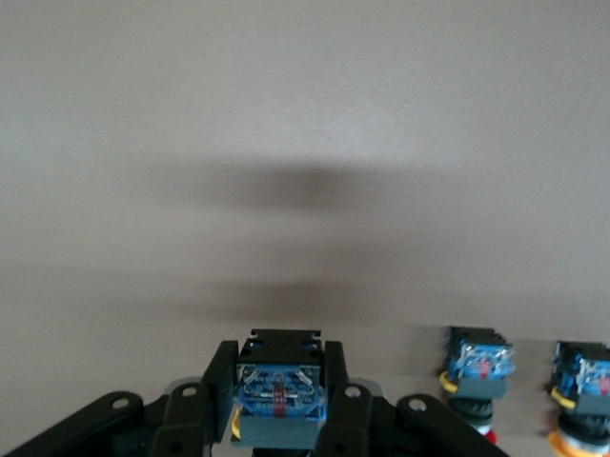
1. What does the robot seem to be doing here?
It seems to be using its gripper to handle one of several small switch-like parts.
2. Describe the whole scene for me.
A black gripper reaches in from the bottom of the view, with a small black and clear blue part between its fingers. Two similar parts are off to the right, with bits of yellow, red and orange on them. Behind everything is a plain, pale grey surface with soft shadows on it.
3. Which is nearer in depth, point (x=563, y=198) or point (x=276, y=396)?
point (x=276, y=396)
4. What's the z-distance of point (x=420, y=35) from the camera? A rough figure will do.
approximately 23 cm
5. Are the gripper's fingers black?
Yes, they are black.
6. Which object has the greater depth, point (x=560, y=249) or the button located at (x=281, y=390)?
point (x=560, y=249)
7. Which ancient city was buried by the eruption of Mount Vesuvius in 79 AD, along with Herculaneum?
Pompeii
